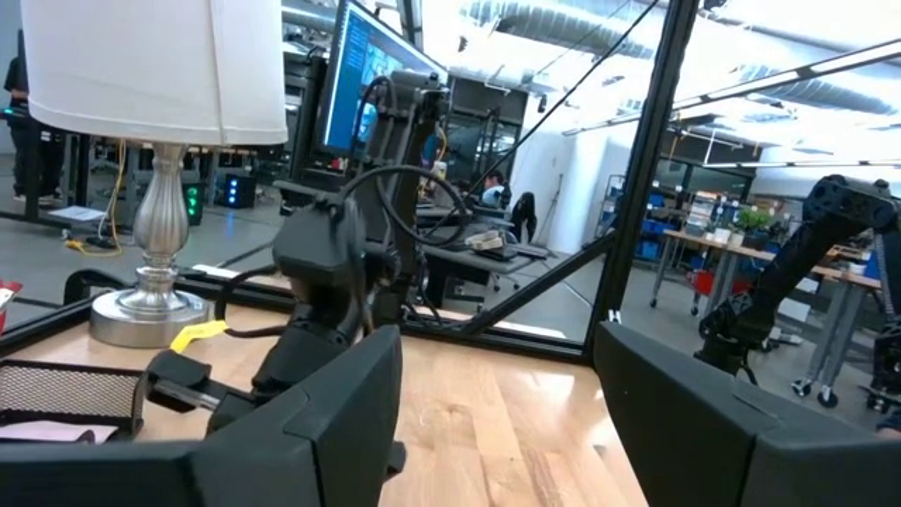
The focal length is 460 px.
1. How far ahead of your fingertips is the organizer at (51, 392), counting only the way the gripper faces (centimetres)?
20.9 centimetres
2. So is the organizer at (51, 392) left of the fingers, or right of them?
left
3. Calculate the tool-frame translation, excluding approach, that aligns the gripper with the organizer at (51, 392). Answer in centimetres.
left by 33.7 centimetres, down by 17.1 centimetres
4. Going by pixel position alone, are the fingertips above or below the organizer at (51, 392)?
above
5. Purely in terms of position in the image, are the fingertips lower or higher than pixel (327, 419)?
higher
